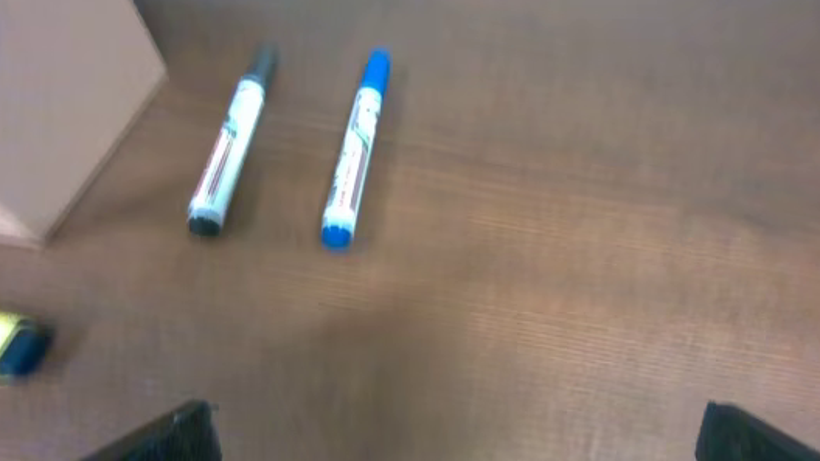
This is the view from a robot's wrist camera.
Input: I'm the arm. In my wrist camera, how far is the blue marker @ (362, 126) above or below where I'm pointing?
Output: Up by 0.6 inches.
Input: How much does the wrist need to advance for the fingertips to be even with the blue marker @ (362, 126)?
Output: 8.1 inches.
Input: How far should the hand move laterally to line up with the blue marker @ (362, 126)?
Output: Left by 2.2 inches.
